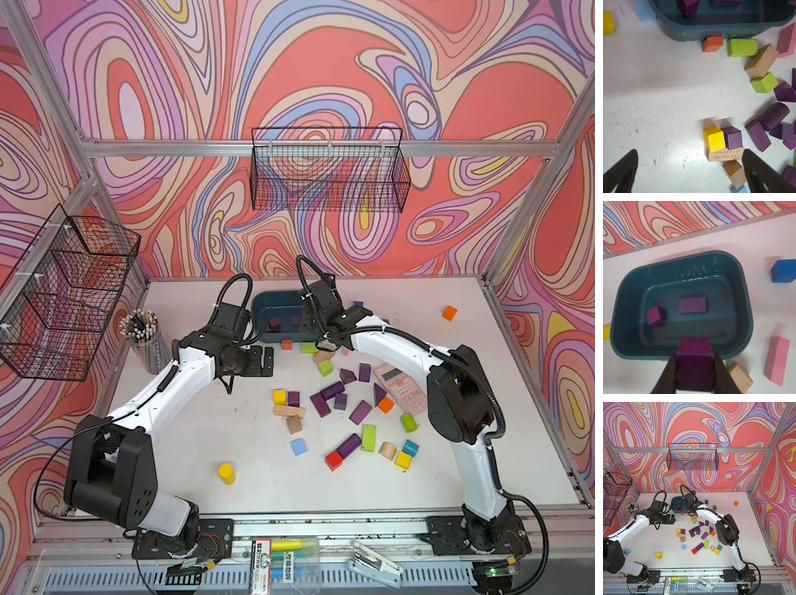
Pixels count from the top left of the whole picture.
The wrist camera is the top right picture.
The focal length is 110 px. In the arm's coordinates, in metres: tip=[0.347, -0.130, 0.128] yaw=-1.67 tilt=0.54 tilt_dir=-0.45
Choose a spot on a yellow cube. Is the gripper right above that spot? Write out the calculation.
Yellow cube: pixel (713, 138)
Spot straight below the gripper: (678, 125)
Gap right in the image ≈ 0.060 m
Gap up in the image ≈ -0.018 m
Image right, in the arm's axes = (cos(yaw), sin(yaw)) = (cos(-1.67), sin(-1.67)) = (-0.099, -0.995)
Image up, in the arm's axes = (-sin(yaw), cos(yaw)) = (0.995, -0.099)
Move = gap right × image right + gap up × image up = 0.060 × (-0.099, -0.995) + (-0.018) × (0.995, -0.099) = (-0.024, -0.058) m
Target = tip + move = (0.347, -0.130) + (-0.024, -0.058) = (0.323, -0.188) m
Length of the move = √((-0.024)² + (-0.058)²) = 0.063 m
Lined up (within 0.02 m)? 0.063 ≥ 0.02, so no
